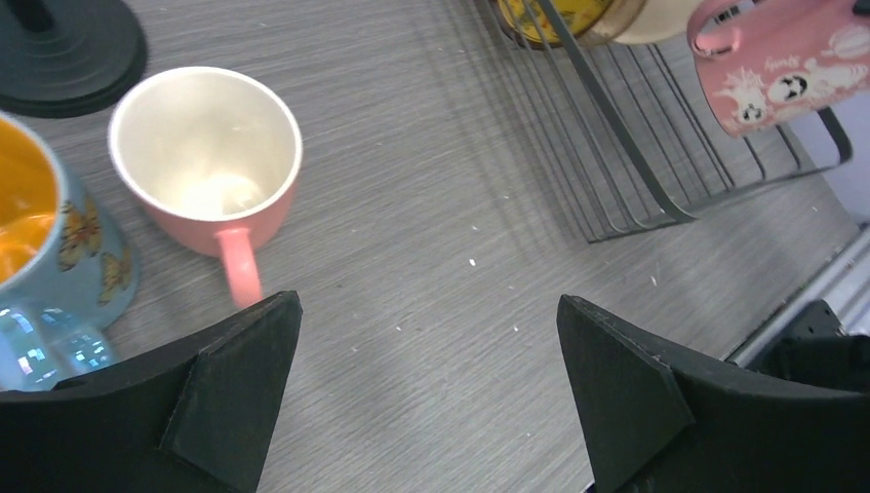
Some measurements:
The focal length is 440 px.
To slide the orange butterfly located at (82, 231) away from the centre of the photo, which side of it should you push on, right or left?
Answer:
right
If the camera had to dodge the pink mug located at (203, 128), which way should it dodge, right or left?
Answer:
right
If pixels are streamed from the bottom row upward, does the orange butterfly located at (82, 231) arrive after the pink mug located at (203, 128)?
Answer:
no
If the photo were rotated 90 degrees clockwise, which would be further right: the orange butterfly located at (82, 231) or the pink mug located at (203, 128)?
Answer:
the pink mug
Poking the pink mug located at (203, 128) so it moves toward the image's vertical centre line: right or left side?
Answer:
left
